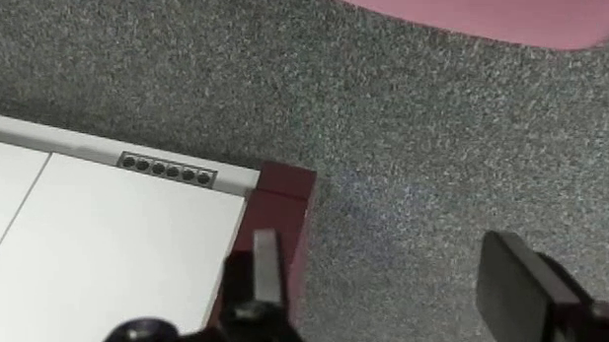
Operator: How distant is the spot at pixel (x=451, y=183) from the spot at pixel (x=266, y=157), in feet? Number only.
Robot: 1.7
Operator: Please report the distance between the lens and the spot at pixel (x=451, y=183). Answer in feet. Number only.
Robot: 6.4
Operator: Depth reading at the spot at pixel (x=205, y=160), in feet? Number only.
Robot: 6.9
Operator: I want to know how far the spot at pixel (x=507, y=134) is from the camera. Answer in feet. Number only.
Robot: 5.8
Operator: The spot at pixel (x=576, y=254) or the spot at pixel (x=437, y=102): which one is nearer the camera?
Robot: spot at pixel (x=437, y=102)
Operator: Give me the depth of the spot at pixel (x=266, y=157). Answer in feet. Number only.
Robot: 6.7
